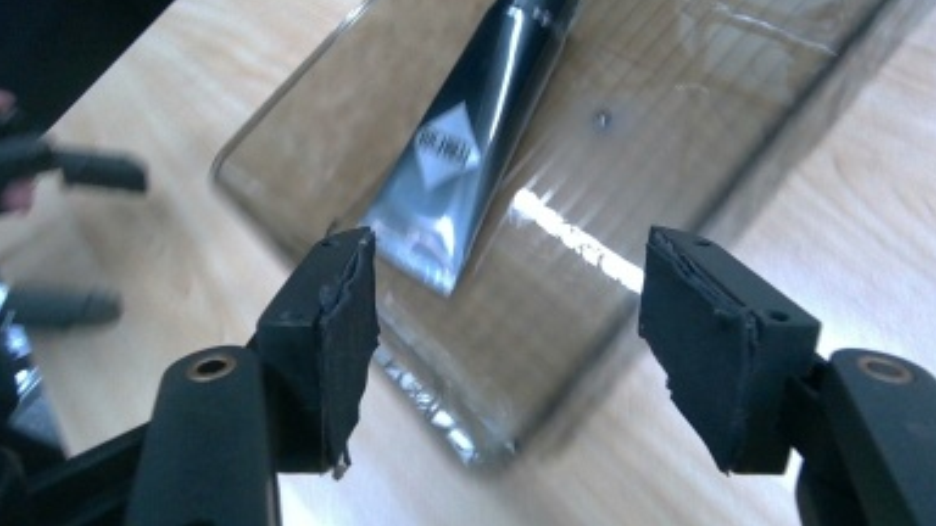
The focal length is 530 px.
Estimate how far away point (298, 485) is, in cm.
22.5
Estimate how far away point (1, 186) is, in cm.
24.8
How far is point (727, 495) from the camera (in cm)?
17.4
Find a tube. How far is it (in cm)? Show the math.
Location: (425, 217)
Endpoints: (435, 101), (518, 142)
Apparent span = sqrt((518 - 435)^2 + (142 - 101)^2) = 93 px
Actual span ≈ 4.3 cm
Distance = focal length * actual span / apparent span = 530 * 4.3 / 93 = 24.5 cm
